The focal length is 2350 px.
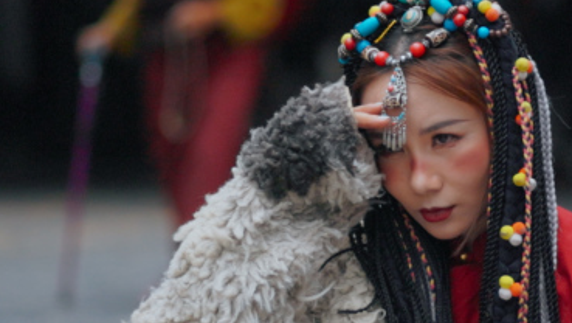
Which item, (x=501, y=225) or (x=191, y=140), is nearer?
(x=501, y=225)

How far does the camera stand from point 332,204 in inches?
144

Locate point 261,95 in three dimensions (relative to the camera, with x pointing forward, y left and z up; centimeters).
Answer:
(1789, 19, 50)

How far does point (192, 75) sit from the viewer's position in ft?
31.8

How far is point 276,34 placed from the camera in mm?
17737

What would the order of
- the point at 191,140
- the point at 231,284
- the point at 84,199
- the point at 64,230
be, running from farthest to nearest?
1. the point at 84,199
2. the point at 64,230
3. the point at 191,140
4. the point at 231,284

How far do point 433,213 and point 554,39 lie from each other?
658 inches

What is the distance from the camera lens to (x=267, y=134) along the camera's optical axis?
3.57 metres

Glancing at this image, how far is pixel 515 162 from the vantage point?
3.55 meters

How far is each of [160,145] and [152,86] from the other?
0.27 metres

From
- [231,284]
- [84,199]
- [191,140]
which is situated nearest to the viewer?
[231,284]

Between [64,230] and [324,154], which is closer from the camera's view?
[324,154]

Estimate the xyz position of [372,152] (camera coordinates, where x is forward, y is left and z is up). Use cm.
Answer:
(366, -13, 1)

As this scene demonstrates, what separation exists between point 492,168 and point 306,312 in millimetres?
405

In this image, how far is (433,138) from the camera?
3.63m

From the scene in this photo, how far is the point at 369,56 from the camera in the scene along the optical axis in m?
3.63

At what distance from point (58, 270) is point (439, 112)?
8.85 meters

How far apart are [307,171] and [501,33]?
36 centimetres

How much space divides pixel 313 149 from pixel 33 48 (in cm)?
2051

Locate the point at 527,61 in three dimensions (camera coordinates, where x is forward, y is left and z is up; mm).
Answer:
(3536, -364, 150)

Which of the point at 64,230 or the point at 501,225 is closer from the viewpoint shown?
the point at 501,225

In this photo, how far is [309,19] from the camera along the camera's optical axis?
2058 cm

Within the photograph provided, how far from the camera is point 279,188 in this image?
3575 millimetres
